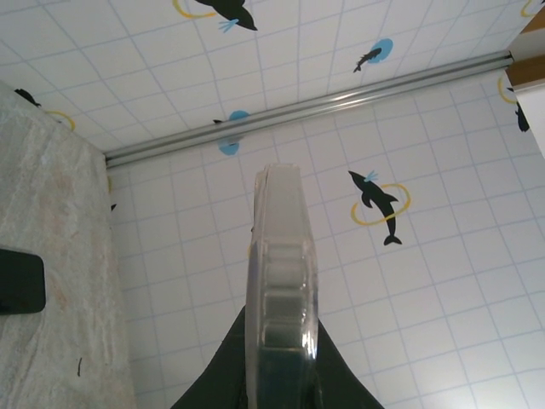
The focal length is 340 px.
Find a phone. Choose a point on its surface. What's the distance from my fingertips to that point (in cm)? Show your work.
Where the fingertips would meet: pixel (276, 321), depth ~ 9.6 cm
Phone: pixel (21, 268), depth ~ 40.4 cm
Forward = object depth - fingertip depth = 40.4 - 9.6 = 30.8 cm
Right of the fingertips ~ -30.7 cm
Down from the fingertips ~ 4.4 cm
Distance = sqrt(forward**2 + right**2 + down**2) = sqrt(30.8**2 + (-30.7)**2 + 4.4**2) = 43.7 cm
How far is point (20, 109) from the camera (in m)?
0.490
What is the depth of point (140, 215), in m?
0.754
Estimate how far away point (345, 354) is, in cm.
66.7
